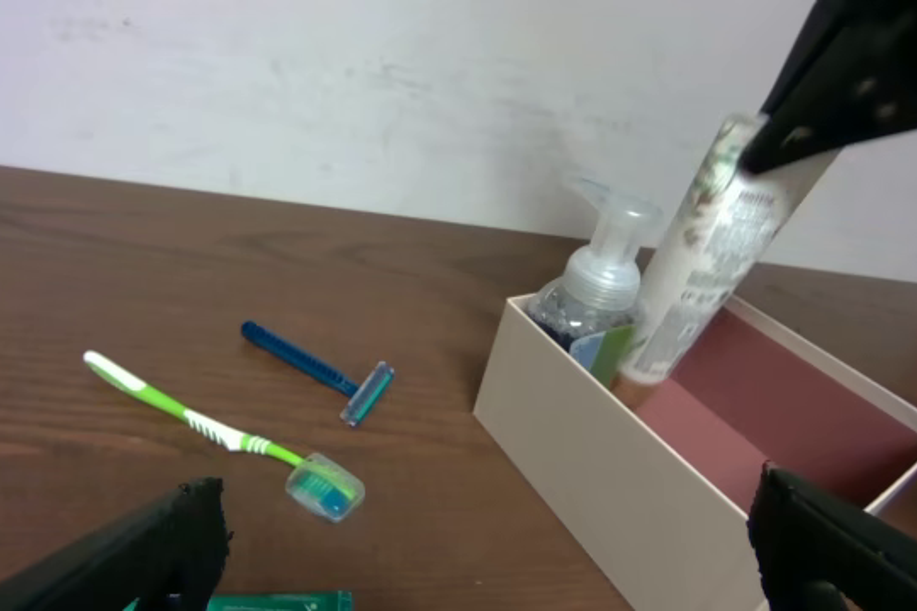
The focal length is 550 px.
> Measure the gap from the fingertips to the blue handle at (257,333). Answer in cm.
32.4 cm
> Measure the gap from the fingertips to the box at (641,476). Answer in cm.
18.8 cm
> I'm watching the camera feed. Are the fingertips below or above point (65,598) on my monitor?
above
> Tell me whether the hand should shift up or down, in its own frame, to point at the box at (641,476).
down
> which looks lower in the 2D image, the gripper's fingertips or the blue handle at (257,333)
the gripper's fingertips
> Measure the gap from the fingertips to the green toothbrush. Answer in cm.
21.7 cm
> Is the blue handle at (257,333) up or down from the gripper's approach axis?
down
